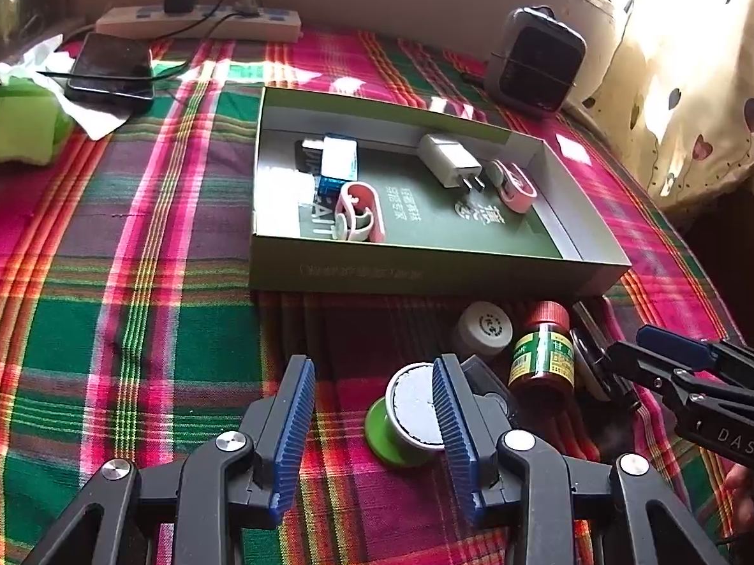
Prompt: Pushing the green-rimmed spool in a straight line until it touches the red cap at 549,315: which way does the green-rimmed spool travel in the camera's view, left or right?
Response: Right

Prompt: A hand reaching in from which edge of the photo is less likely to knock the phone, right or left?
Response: Right

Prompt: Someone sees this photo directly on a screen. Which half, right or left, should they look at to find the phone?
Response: Left

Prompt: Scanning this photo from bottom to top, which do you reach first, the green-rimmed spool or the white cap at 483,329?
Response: The green-rimmed spool

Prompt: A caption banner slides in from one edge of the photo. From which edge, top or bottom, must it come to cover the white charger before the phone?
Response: Bottom

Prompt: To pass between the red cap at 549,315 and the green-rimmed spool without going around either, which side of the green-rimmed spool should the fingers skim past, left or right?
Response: Right

